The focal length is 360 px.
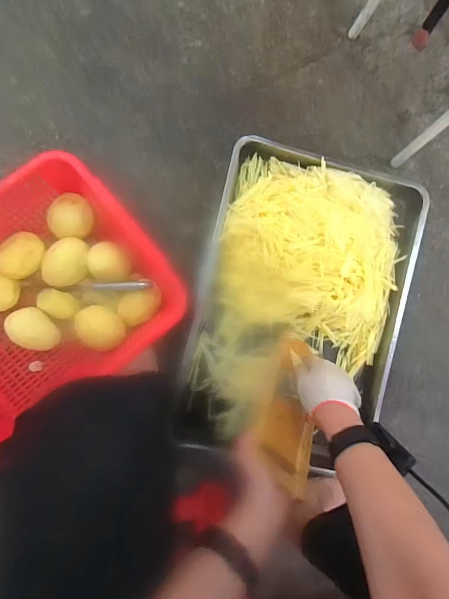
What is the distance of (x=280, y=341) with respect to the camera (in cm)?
65.0

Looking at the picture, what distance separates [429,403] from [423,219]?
0.358 meters

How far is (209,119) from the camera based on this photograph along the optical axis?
679mm

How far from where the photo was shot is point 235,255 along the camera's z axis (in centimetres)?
63.9

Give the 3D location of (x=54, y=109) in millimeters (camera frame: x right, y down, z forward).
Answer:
(-300, -334, 629)

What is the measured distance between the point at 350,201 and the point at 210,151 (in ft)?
0.910

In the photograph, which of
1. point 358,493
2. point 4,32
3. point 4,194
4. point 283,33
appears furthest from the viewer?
point 283,33

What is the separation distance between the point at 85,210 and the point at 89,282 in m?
0.121

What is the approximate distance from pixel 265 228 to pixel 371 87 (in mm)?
382

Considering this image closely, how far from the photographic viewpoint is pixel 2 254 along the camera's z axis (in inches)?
22.25

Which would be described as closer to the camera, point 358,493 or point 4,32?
point 358,493

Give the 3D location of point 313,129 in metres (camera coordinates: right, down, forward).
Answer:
(0.174, -0.333, 0.702)

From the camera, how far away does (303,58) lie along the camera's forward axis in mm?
698

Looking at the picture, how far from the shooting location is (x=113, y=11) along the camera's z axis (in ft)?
2.123

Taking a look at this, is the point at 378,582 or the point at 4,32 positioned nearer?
the point at 378,582

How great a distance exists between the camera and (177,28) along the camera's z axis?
66.8cm

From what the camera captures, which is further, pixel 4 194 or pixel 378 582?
pixel 4 194

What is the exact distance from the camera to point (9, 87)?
61.3cm

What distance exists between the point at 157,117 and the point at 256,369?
0.498 meters

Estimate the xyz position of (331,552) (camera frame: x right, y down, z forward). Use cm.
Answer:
(15.2, 35.8, 50.6)

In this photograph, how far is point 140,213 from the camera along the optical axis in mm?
639

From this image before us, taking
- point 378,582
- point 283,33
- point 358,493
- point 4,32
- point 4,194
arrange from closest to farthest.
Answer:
point 378,582 → point 358,493 → point 4,194 → point 4,32 → point 283,33

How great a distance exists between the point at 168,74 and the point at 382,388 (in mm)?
703
